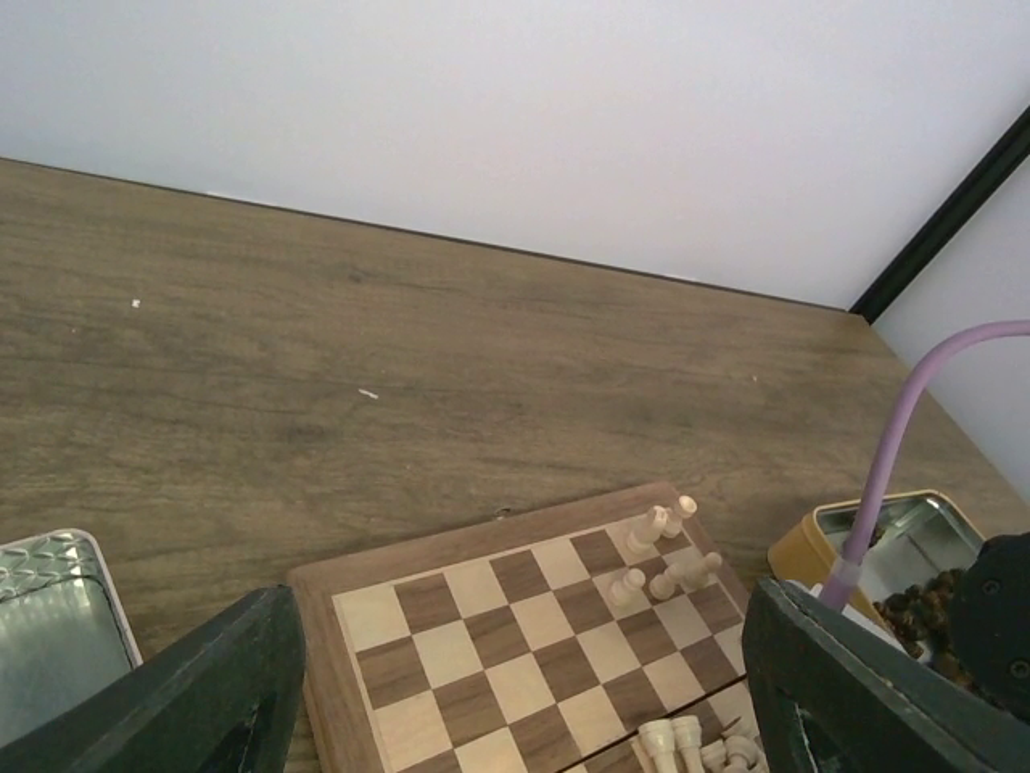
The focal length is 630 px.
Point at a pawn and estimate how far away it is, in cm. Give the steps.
Position in the image: (628, 586)
Edges: (611, 601), (641, 571)
Apparent size = sqrt((641 - 611)**2 + (601 - 571)**2) = 42 px
Real size ~ 2.7 cm
Distance from the camera = focal length * real size / apparent size = 630 * 2.7 / 42 = 40.5 cm
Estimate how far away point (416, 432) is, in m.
0.469
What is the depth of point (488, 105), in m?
0.618
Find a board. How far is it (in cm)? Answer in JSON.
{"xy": [473, 648], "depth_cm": 34.0}
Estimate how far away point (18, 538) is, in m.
0.323
